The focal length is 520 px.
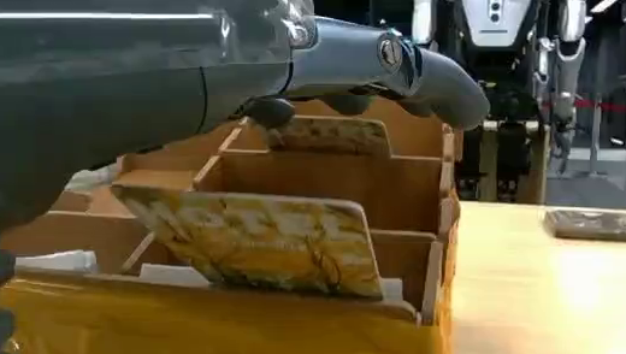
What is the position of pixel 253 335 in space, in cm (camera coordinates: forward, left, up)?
(14.9, 1.7, -4.6)

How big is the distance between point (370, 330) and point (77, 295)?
9.3cm

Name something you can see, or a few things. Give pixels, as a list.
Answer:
- card (259,240)

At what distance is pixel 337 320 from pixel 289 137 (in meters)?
0.090

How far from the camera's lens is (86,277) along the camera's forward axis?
165 mm

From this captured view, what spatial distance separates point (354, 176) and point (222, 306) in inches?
3.28

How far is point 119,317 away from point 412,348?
0.295 ft

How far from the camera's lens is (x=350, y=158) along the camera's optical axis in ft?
0.684

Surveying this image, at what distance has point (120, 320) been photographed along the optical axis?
0.530 feet

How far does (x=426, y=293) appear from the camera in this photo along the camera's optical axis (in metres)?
0.142

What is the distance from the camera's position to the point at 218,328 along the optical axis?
0.497 feet

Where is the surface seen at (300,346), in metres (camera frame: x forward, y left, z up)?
(0.145, 0.003, -0.048)

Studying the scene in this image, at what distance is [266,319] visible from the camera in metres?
0.146

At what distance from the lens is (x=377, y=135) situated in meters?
0.194

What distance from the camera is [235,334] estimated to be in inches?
5.91
